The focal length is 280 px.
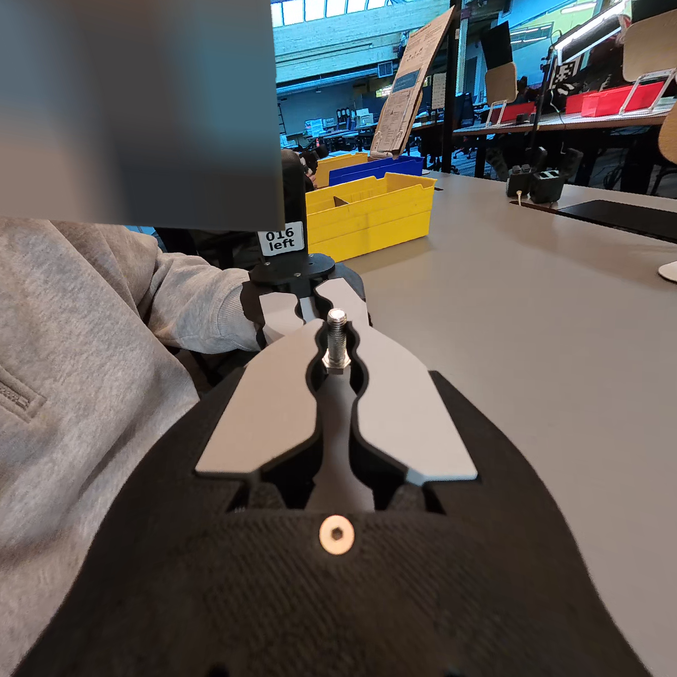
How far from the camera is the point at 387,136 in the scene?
122.0 cm

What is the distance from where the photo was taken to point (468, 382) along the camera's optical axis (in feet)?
0.884

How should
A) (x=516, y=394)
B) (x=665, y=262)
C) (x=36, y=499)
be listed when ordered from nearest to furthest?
(x=36, y=499)
(x=516, y=394)
(x=665, y=262)

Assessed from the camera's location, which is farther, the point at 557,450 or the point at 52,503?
the point at 557,450

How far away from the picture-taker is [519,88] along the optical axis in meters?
2.651

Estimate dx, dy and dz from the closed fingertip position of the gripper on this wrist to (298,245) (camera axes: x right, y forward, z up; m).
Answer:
(-0.036, 0.115, 0.078)

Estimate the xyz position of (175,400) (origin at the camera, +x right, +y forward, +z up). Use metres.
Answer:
(-0.167, 0.290, -0.064)

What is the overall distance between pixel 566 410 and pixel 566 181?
2.057 feet

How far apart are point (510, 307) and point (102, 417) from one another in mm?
420

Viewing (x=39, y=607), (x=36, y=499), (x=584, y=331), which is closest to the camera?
(x=39, y=607)

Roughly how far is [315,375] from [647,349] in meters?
0.337

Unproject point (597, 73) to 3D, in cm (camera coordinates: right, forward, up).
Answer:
(197.3, 216.0, 201.5)

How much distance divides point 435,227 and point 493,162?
3.146m

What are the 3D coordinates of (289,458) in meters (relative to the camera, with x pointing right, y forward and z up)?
(-0.012, 0.068, -0.029)

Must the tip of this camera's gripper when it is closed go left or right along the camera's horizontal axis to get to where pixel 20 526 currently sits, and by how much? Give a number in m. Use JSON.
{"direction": "left", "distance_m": 0.167}

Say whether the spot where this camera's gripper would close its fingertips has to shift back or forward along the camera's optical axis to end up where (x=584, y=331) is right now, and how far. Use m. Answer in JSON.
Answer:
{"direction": "forward", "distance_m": 0.150}

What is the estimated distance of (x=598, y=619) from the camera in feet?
0.147

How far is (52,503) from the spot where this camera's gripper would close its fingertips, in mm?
197

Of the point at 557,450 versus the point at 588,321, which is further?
the point at 588,321

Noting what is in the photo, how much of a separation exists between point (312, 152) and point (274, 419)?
50.68 inches

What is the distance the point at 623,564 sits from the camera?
0.153 metres

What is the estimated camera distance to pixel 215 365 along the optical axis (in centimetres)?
141.6

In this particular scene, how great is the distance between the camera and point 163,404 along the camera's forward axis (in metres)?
0.274

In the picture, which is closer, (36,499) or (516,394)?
(36,499)

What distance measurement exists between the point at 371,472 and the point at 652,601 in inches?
7.41

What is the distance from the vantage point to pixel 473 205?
2.344 ft

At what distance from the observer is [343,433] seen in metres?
0.249
